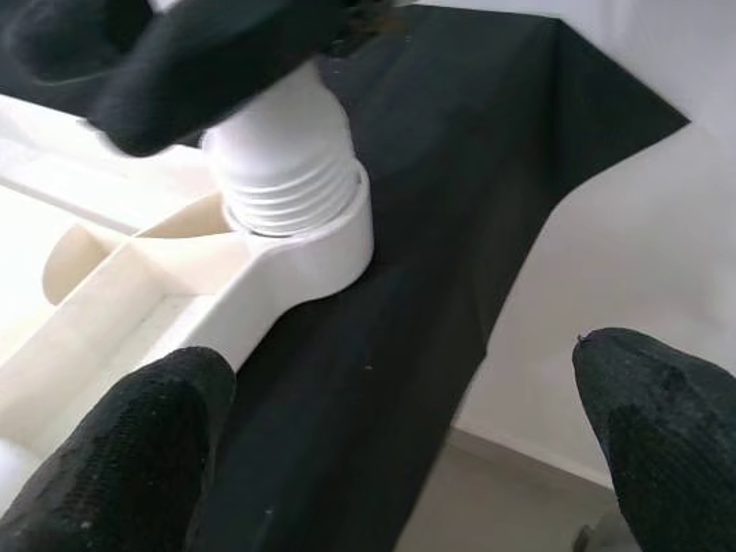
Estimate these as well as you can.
Of point (413,109) and point (266,185), the camera is closer to point (266,185).
Comparing how far point (121,526) and point (362,320) are from the camera, the farther is point (362,320).
From the lens, point (517,103) is about 36.2 centimetres away.
The range from the camera to point (179,412) is 8.1 centimetres.
Seen from the camera, point (629,132) lies at a depth of 41.2 centimetres.
